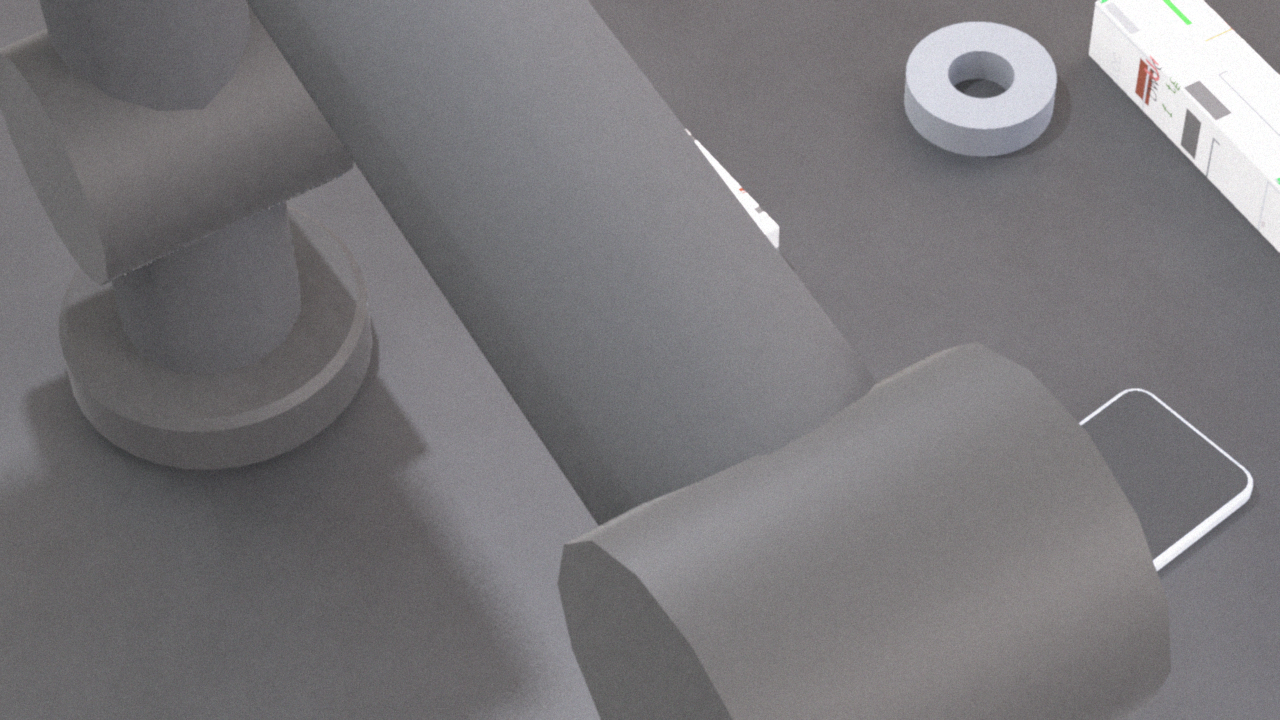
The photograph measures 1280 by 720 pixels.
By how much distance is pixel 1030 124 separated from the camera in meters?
1.42

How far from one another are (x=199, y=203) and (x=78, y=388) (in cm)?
15.3

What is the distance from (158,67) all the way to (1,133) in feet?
1.00

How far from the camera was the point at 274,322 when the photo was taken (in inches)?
51.39

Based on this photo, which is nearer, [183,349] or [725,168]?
[183,349]

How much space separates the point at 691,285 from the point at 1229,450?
0.61m

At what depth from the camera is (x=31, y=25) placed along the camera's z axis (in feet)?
4.91

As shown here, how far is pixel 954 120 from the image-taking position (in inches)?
55.78

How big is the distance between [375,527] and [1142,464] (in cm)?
33.3

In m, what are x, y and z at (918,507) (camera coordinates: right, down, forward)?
(0.066, 0.035, 0.707)

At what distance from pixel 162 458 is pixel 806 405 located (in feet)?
2.06

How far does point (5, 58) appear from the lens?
1198 millimetres

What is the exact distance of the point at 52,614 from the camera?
50.06 inches

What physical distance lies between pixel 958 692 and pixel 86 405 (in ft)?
2.29

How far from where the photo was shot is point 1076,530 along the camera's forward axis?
711 mm

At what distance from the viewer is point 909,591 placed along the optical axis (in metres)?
0.70

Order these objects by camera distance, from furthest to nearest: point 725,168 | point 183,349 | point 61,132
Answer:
1. point 725,168
2. point 183,349
3. point 61,132

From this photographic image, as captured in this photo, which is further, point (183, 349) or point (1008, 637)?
point (183, 349)

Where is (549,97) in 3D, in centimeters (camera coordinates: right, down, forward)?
(-2.4, -7.0, 79.5)

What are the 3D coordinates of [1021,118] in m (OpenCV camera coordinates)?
(0.180, -0.114, 1.417)

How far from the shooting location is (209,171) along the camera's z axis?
3.936 feet

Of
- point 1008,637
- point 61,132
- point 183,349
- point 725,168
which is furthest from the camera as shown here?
point 725,168
